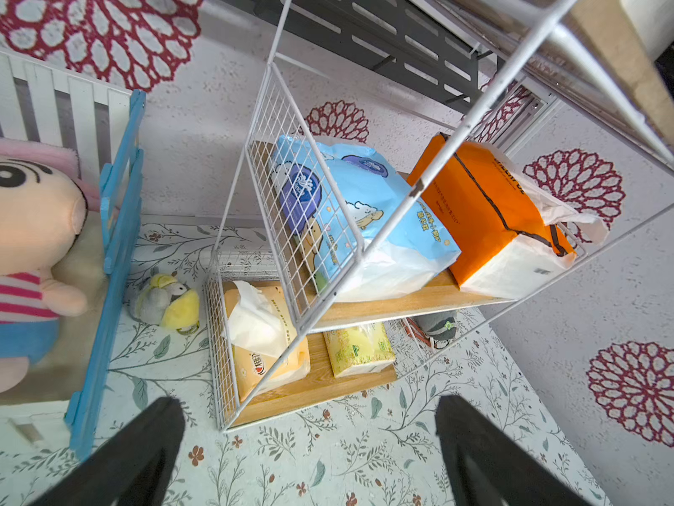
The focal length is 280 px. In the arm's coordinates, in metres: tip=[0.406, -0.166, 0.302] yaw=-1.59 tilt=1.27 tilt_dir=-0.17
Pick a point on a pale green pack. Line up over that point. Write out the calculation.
Pale green pack: at (356, 350)
Spot straight below the gripper: (191, 500)
Gap right in the image ≈ 0.176 m
Gap up in the image ≈ 0.160 m
Image right, in the arm's axes = (cos(yaw), sin(yaw)) = (cos(-1.59), sin(-1.59)) = (-0.019, -1.000)
Image up, in the arm's axes = (-sin(yaw), cos(yaw)) = (1.000, -0.019)
Move = gap right × image right + gap up × image up = 0.176 × (-0.019, -1.000) + 0.160 × (1.000, -0.019) = (0.157, -0.179) m
Target = tip + move = (0.406, -0.166) + (0.157, -0.179) = (0.563, -0.345) m
Distance to move = √(0.157² + (-0.179)²) = 0.238 m
Lined up already (within 0.02 m)? 0.238 ≥ 0.02, so no
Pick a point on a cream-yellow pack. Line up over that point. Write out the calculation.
Cream-yellow pack: at (264, 345)
Spot straight below the gripper: (191, 500)
Gap right in the image ≈ 0.036 m
Gap up in the image ≈ 0.134 m
Image right, in the arm's axes = (cos(yaw), sin(yaw)) = (cos(-1.59), sin(-1.59)) = (-0.019, -1.000)
Image up, in the arm's axes = (-sin(yaw), cos(yaw)) = (1.000, -0.019)
Move = gap right × image right + gap up × image up = 0.036 × (-0.019, -1.000) + 0.134 × (1.000, -0.019) = (0.133, -0.039) m
Target = tip + move = (0.406, -0.166) + (0.133, -0.039) = (0.539, -0.205) m
Distance to move = √(0.133² + (-0.039)²) = 0.139 m
Lined up already (within 0.02 m)? 0.139 ≥ 0.02, so no
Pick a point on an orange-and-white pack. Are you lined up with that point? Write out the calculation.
Orange-and-white pack: at (492, 211)
Spot straight below the gripper: (191, 500)
Gap right in the image ≈ 0.160 m
Gap up in the image ≈ 0.164 m
Image right, in the arm's axes = (cos(yaw), sin(yaw)) = (cos(-1.59), sin(-1.59)) = (-0.019, -1.000)
Image up, in the arm's axes = (-sin(yaw), cos(yaw)) = (1.000, -0.019)
Move = gap right × image right + gap up × image up = 0.160 × (-0.019, -1.000) + 0.164 × (1.000, -0.019) = (0.161, -0.163) m
Target = tip + move = (0.406, -0.166) + (0.161, -0.163) = (0.567, -0.329) m
Distance to move = √(0.161² + (-0.163)²) = 0.229 m
Lined up (within 0.02 m)? 0.229 ≥ 0.02, so no
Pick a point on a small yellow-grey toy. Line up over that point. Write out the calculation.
Small yellow-grey toy: at (164, 300)
Spot straight below the gripper: (191, 500)
Gap right in the image ≈ -0.089 m
Gap up in the image ≈ 0.169 m
Image right, in the arm's axes = (cos(yaw), sin(yaw)) = (cos(-1.59), sin(-1.59)) = (-0.019, -1.000)
Image up, in the arm's axes = (-sin(yaw), cos(yaw)) = (1.000, -0.019)
Move = gap right × image right + gap up × image up = -0.089 × (-0.019, -1.000) + 0.169 × (1.000, -0.019) = (0.171, 0.086) m
Target = tip + move = (0.406, -0.166) + (0.171, 0.086) = (0.577, -0.080) m
Distance to move = √(0.171² + 0.086²) = 0.191 m
Lined up already (within 0.02 m)? 0.191 ≥ 0.02, so no
